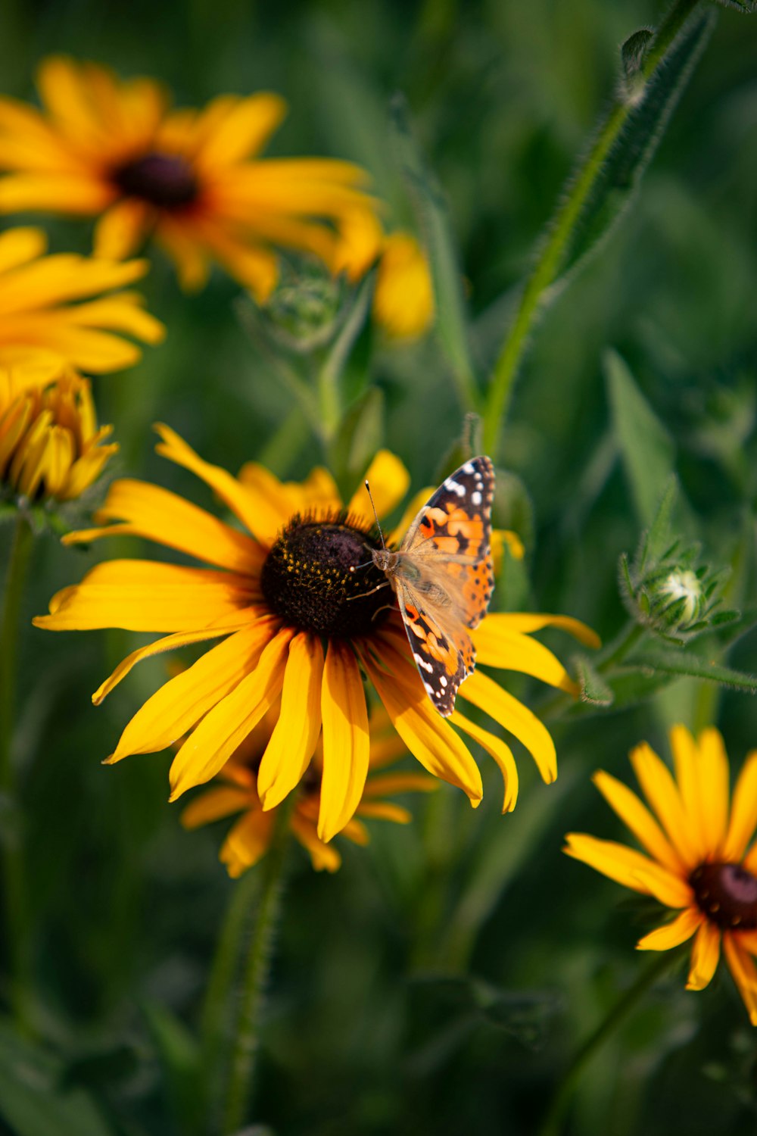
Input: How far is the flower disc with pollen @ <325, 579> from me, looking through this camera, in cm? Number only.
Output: 29.7
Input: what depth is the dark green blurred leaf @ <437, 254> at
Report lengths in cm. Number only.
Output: 33.8
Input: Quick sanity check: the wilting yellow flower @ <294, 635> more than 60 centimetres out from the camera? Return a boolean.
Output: False
